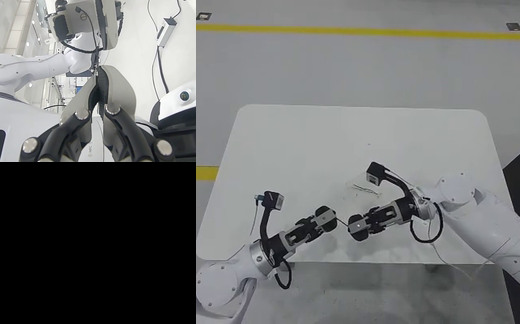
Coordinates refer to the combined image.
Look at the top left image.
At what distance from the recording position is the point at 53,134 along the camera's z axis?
0.071m

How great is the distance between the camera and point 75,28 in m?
0.179

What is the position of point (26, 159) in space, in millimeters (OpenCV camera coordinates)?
(-33, 37, 63)

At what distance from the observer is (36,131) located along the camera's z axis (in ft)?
1.154

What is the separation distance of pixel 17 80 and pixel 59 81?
5.234 meters

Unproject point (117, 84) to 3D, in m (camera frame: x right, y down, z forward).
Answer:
(0.015, 0.001, 0.103)

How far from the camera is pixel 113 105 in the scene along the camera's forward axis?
0.090 m

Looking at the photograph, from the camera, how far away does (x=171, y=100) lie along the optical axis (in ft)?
2.615

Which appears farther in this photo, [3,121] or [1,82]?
[1,82]

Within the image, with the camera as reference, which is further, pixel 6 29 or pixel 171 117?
pixel 6 29

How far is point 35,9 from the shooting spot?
5.577 meters

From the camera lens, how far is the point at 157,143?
2.95 inches

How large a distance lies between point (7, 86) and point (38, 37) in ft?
20.225

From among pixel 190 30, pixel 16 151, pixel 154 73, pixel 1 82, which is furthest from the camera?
pixel 154 73

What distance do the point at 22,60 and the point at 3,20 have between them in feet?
17.763

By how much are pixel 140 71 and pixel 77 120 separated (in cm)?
187.7

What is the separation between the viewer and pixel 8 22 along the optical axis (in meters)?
4.711
